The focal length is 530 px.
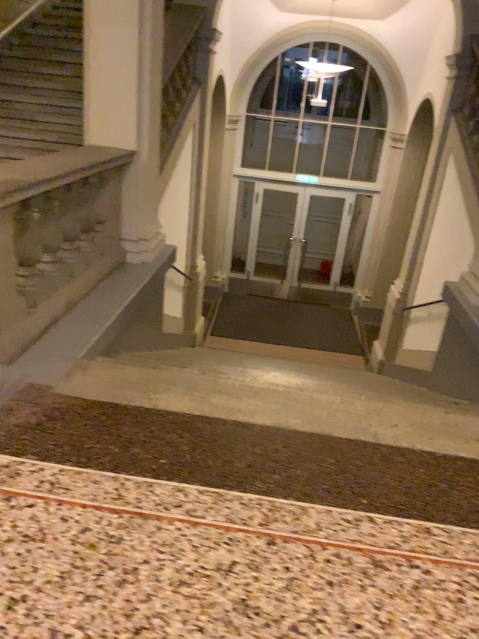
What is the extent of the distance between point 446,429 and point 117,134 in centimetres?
310

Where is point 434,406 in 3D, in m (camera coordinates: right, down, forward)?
(1.04, 0.50, 2.82)

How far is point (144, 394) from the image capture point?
2.53m

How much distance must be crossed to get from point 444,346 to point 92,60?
362 cm

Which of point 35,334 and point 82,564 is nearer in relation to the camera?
point 82,564

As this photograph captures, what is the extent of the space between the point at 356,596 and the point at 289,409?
40.1 inches

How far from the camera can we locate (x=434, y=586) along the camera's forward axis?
1696 mm

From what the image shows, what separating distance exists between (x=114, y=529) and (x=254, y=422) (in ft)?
2.74

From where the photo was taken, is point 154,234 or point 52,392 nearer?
point 52,392

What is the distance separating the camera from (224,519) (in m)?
1.88

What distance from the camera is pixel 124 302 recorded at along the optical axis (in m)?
3.58

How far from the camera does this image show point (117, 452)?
84.4 inches

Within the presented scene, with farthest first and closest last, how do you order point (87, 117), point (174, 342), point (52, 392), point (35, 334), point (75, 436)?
1. point (174, 342)
2. point (87, 117)
3. point (35, 334)
4. point (52, 392)
5. point (75, 436)

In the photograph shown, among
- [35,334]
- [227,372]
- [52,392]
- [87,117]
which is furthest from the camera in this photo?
[87,117]

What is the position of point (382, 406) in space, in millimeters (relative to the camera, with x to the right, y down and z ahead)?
(720, 475, 2678)

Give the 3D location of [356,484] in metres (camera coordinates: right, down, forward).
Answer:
(0.47, 0.68, 2.10)

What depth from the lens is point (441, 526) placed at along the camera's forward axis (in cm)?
193

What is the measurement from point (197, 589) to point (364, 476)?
33.5 inches

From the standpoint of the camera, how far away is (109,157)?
145 inches

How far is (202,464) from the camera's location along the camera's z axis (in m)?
2.13

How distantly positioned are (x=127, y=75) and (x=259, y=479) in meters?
3.14

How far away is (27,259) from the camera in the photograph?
9.35ft
